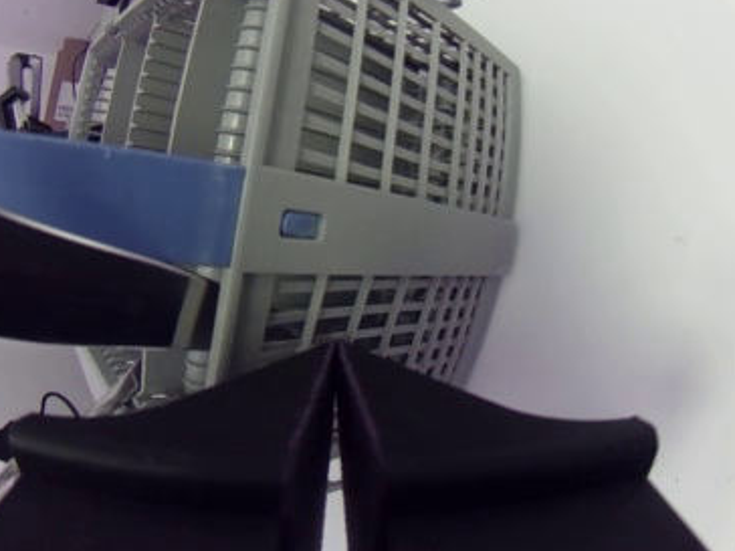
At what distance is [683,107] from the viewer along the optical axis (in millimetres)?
119

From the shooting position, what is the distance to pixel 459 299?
14.6 cm

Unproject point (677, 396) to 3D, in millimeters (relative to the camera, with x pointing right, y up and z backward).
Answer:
(100, -41, -120)

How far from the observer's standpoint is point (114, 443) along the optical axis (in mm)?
39

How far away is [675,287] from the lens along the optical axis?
0.405 feet

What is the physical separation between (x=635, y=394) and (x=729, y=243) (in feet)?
0.190

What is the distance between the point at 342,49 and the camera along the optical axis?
9.4 centimetres

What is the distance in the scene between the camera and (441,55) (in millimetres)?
120

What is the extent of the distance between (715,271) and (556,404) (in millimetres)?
73

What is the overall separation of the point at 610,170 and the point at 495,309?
0.068 m

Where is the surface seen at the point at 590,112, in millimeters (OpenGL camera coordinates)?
(81, 57, -144)

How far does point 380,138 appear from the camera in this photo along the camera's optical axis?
0.357 ft

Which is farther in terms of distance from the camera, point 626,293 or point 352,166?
point 626,293

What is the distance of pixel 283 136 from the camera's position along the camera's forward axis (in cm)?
8.8

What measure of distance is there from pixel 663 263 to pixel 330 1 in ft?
0.410

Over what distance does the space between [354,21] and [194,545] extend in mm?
103

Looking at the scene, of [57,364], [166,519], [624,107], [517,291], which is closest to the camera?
[166,519]

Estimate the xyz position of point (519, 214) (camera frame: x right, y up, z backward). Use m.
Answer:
(0.058, 0.022, -0.166)

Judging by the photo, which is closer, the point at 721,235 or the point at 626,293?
the point at 721,235

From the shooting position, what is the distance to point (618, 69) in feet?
0.441

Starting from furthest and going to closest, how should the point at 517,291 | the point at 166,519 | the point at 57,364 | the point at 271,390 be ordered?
1. the point at 57,364
2. the point at 517,291
3. the point at 271,390
4. the point at 166,519

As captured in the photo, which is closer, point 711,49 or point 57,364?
point 711,49

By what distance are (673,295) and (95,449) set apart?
0.152 metres
